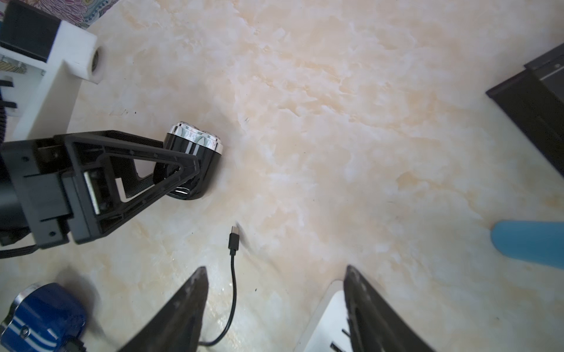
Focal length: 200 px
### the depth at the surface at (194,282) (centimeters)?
8.5 centimeters.

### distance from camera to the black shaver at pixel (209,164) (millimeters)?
196 millimeters.

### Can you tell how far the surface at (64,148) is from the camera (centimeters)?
12.4 centimeters.

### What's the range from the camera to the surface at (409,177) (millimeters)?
192 millimeters.

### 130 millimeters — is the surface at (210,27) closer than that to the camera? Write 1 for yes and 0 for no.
0

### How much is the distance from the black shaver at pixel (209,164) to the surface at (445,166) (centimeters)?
22.9 centimeters.

